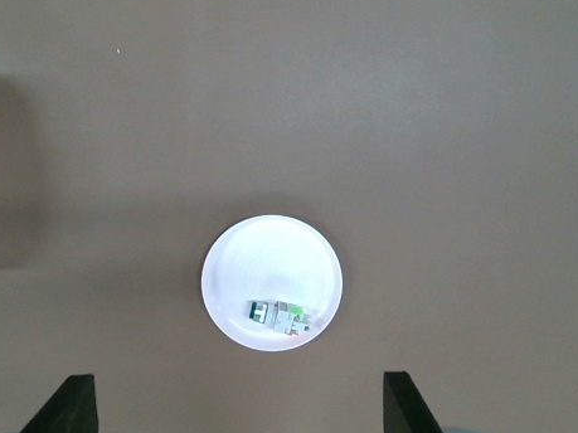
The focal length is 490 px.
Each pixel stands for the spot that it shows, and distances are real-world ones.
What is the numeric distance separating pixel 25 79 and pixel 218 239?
0.323 metres

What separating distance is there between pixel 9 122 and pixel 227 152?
287mm

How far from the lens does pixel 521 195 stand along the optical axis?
647 millimetres

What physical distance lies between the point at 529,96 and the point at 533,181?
4.35 inches

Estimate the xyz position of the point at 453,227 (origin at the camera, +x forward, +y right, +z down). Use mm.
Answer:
(652, 218, 14)

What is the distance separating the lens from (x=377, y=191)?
25.29 inches

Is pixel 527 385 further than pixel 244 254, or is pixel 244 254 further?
pixel 527 385

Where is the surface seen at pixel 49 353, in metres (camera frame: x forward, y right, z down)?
(0.669, -0.334, 0.191)

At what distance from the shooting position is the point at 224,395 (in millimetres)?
685

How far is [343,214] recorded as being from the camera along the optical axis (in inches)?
25.44

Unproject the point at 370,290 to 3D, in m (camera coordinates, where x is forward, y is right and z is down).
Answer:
(0.664, 0.110, 0.099)

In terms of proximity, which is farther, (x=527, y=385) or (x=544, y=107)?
(x=527, y=385)

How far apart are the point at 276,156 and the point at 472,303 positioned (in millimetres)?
332

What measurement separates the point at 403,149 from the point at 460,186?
9.0 centimetres

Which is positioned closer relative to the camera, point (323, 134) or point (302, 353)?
point (323, 134)

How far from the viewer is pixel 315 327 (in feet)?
2.136

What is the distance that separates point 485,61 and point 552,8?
103mm

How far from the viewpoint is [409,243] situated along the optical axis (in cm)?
65.5

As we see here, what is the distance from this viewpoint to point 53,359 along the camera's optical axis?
67.0 centimetres

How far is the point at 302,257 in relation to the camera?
64.9cm

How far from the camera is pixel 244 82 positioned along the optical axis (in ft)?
2.019
